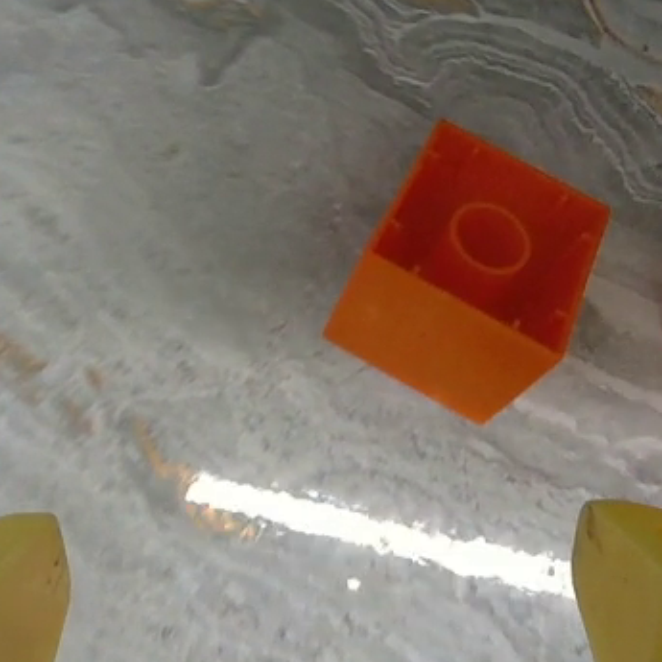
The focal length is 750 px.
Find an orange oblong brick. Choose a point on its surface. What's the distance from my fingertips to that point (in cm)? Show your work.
Where the fingertips would meet: pixel (320, 543), depth ≈ 9.3 cm
Orange oblong brick: pixel (459, 302), depth ≈ 10.5 cm
Forward = object depth - fingertip depth = 10.5 - 9.3 = 1.2 cm
Right of the fingertips ≈ 2.0 cm
Down from the fingertips ≈ -3.0 cm
Total distance = √(forward² + right² + down²) = √(1.2² + 2.0² + (-3.0)²) = 3.8 cm
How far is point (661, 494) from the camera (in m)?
0.14
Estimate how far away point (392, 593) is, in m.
0.14
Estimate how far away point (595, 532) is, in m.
0.09
